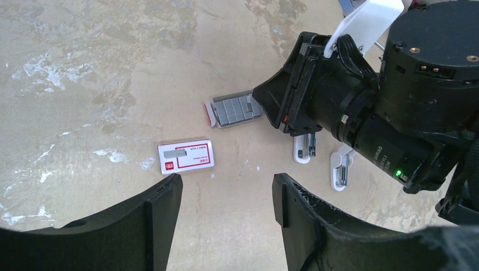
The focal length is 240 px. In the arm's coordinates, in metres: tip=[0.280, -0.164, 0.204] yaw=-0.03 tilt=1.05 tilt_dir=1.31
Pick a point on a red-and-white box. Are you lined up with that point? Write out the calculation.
Red-and-white box: pixel (185, 156)
Spot straight below the gripper: (180, 179)
Error right in the image ~ 0.002 m
Error up in the image ~ 0.029 m
Image right, in the arm's axes = (cos(yaw), sin(yaw)) = (cos(-0.03), sin(-0.03)) = (1.000, -0.030)
Image up, in the arm's axes = (-sin(yaw), cos(yaw)) = (0.030, 1.000)
Move = error right * image right + error up * image up = 0.002 * (1.000, -0.030) + 0.029 * (0.030, 1.000) = (0.003, 0.029) m
Goal = tip + move = (0.280, -0.164) + (0.003, 0.029) = (0.283, -0.135) m
Distance to move = sqrt(0.003**2 + 0.029**2) = 0.029 m
Lined up (within 0.02 m)? 0.029 >= 0.02, so no
